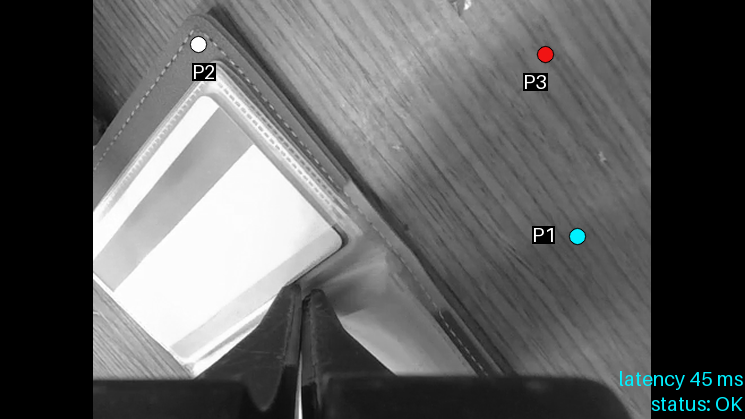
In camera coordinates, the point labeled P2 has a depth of 12.5 cm.
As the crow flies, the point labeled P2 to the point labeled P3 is 8.3 cm.
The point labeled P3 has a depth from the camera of 11.0 cm.
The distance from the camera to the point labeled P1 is 12.2 cm.
